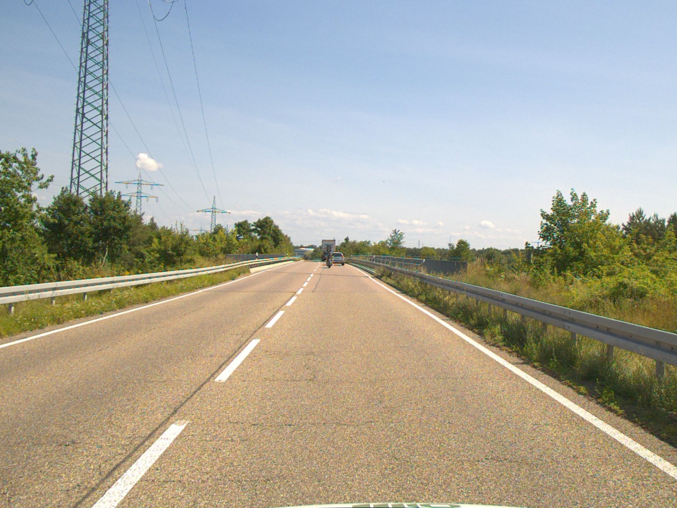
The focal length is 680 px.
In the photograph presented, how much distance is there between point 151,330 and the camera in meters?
13.6

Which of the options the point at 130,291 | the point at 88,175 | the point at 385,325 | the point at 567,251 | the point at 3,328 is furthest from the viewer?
the point at 88,175

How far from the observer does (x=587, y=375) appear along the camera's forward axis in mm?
8086

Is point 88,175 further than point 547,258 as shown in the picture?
Yes

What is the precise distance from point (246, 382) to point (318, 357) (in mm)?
2031

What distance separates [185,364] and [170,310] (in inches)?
353

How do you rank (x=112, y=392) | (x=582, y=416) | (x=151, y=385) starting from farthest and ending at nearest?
(x=151, y=385) → (x=112, y=392) → (x=582, y=416)

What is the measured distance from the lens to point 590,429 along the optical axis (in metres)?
5.95

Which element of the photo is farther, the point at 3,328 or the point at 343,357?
the point at 3,328

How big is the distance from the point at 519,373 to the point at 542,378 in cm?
38

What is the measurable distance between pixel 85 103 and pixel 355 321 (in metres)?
57.4

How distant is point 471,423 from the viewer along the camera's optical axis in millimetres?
6255

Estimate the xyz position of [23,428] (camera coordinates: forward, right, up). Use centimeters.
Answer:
(606, -273, -144)

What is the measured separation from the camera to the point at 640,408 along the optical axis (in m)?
6.51

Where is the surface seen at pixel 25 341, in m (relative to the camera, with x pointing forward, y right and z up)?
(11.80, -5.28, -1.40)

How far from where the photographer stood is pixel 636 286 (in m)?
16.5

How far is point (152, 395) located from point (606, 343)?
5502 millimetres

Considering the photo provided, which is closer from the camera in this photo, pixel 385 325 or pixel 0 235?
pixel 385 325

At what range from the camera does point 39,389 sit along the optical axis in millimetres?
7827

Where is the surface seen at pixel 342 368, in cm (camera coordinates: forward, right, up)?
(929, 6, -148)

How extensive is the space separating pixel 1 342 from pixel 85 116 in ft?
192

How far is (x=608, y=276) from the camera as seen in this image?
69.2 ft

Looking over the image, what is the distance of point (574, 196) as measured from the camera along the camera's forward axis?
30033 mm
